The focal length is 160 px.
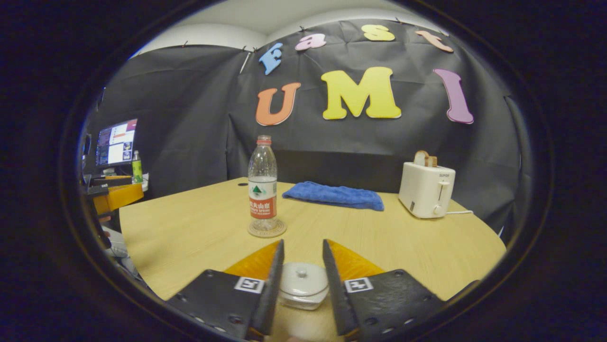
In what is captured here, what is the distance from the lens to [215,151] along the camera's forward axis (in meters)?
0.938

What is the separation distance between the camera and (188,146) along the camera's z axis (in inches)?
30.42

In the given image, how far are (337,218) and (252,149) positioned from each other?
74.4cm

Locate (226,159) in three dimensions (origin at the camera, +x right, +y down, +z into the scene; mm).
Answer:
(-592, -134, 1014)

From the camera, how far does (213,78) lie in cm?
78.2

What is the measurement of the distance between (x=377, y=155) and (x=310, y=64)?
2.345ft

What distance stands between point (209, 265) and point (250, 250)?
89 millimetres

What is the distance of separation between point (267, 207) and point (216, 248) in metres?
0.149

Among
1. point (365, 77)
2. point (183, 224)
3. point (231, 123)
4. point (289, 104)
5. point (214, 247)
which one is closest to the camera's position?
point (214, 247)

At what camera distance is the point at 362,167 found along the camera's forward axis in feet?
2.017

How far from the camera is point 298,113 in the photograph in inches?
29.36

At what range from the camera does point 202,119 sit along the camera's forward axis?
813 mm

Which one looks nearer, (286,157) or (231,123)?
(286,157)

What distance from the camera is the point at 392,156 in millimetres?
542

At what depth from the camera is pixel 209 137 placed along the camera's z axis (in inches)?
34.97

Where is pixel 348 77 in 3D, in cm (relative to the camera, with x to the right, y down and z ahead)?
(21.3, -54.6, 57.7)

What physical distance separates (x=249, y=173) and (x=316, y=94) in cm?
63.6

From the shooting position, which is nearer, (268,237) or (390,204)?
(268,237)

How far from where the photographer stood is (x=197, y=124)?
31.23 inches

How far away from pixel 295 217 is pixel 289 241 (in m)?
0.123

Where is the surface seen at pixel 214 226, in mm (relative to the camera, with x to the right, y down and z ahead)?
(-227, 145, 304)

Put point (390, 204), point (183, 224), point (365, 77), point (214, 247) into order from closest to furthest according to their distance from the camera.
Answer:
point (214, 247), point (183, 224), point (390, 204), point (365, 77)
